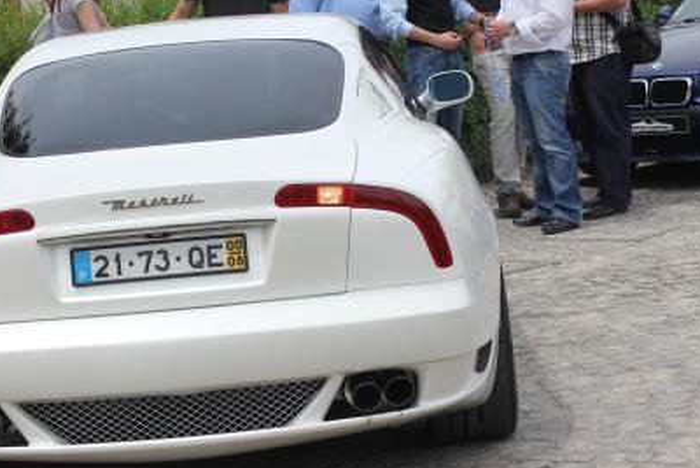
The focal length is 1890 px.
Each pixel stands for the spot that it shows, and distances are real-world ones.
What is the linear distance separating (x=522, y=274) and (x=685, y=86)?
10.2 feet

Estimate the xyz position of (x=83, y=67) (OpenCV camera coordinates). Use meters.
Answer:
(-0.92, -0.57, 6.49)

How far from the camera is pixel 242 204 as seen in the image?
5.42m

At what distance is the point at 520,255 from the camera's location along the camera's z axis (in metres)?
10.4

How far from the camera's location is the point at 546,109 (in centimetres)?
1088

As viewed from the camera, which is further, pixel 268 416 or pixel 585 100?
pixel 585 100

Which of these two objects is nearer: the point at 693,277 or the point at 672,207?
the point at 693,277

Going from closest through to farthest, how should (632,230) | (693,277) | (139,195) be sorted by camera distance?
(139,195) < (693,277) < (632,230)

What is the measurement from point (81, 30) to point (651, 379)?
3.80 metres

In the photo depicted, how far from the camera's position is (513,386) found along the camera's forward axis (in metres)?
6.17

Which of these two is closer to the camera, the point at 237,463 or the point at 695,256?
the point at 237,463

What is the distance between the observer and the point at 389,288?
554 centimetres

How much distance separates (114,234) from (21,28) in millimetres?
6628

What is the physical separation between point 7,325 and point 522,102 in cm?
608

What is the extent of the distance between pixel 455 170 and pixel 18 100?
5.03 feet

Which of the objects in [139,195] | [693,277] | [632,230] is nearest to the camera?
[139,195]

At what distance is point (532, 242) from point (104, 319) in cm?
564

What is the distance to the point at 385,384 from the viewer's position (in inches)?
219

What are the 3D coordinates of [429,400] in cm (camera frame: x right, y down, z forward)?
(24, 49, 562)

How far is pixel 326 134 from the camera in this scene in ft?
19.4

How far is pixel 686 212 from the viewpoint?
11544mm

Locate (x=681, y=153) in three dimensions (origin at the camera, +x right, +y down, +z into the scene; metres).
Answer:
(2.16, -0.52, 12.41)

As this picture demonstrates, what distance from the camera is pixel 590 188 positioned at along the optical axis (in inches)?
519
